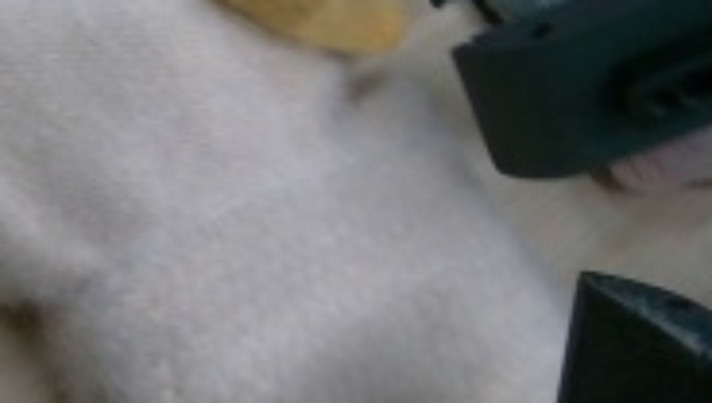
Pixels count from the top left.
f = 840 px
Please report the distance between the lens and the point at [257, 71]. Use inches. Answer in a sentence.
In this image, the depth of the point at [257, 71] is roughly 4.8 inches.
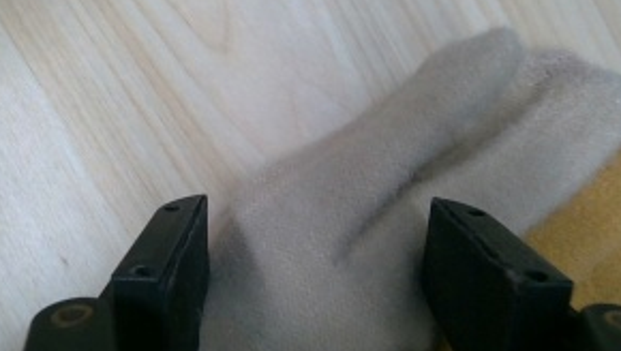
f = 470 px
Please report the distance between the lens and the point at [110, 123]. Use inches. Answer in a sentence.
In this image, the depth of the point at [110, 123] is roughly 4.9 inches.
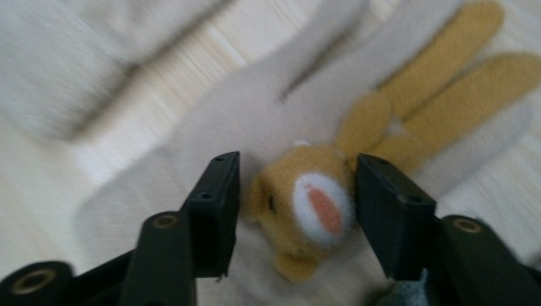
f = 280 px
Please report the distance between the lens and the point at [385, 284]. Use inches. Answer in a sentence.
In this image, the depth of the point at [385, 284] is roughly 4.5 inches.
